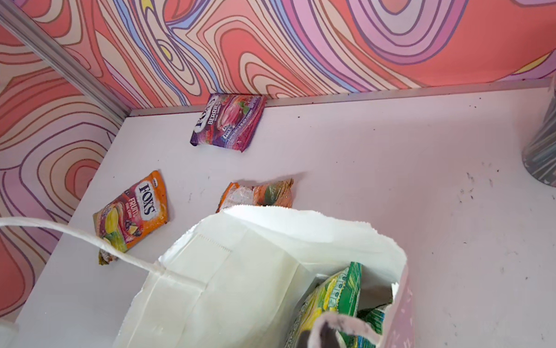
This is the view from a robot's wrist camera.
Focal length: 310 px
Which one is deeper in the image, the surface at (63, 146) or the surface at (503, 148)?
The surface at (63, 146), by depth.
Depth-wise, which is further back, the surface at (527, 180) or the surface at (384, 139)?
The surface at (384, 139) is more distant.
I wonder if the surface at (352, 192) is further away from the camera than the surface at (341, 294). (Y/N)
Y
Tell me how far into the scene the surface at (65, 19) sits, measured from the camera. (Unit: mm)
That's 690 mm.
